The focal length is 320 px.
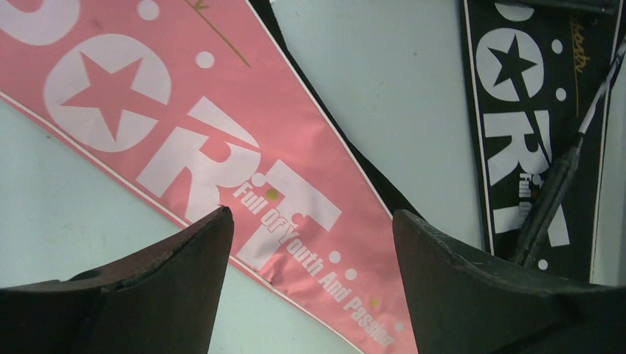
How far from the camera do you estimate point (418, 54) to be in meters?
0.374

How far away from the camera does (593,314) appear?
0.046m

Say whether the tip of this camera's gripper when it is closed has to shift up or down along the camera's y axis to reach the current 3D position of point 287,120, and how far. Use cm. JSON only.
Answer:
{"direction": "up", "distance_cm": 7.3}

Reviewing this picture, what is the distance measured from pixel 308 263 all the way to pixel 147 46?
0.812 ft

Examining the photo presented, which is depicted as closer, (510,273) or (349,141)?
(510,273)

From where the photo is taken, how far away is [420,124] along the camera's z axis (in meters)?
0.374

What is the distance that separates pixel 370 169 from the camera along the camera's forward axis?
0.359 m

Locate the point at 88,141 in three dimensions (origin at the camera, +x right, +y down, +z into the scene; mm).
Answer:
(-198, -31, 274)

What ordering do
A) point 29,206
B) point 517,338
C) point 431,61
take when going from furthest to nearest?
point 431,61 → point 29,206 → point 517,338

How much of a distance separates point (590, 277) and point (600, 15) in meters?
0.343

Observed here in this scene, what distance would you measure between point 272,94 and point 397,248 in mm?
209

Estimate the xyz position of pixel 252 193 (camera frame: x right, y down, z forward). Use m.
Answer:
(-0.060, 0.015, 0.302)

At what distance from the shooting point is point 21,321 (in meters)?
0.047

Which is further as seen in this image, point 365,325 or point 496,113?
point 496,113

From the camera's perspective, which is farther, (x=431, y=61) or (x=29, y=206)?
(x=431, y=61)

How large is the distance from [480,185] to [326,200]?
200 mm

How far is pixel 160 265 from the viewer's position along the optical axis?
82 millimetres

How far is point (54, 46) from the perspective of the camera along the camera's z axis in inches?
10.38

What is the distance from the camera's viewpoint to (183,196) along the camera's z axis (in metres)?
0.293

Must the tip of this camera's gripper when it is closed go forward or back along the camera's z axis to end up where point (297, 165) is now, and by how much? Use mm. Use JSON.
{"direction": "forward", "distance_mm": 161}

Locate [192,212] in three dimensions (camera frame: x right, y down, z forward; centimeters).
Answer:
(-11.5, 3.2, 29.7)

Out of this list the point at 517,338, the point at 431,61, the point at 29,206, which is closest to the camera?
the point at 517,338

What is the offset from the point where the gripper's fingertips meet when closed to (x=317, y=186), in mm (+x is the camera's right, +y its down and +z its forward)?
(5, -9, 166)

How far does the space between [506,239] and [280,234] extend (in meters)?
0.278

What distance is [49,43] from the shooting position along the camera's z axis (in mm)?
263

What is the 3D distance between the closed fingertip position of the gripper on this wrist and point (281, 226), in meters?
0.165
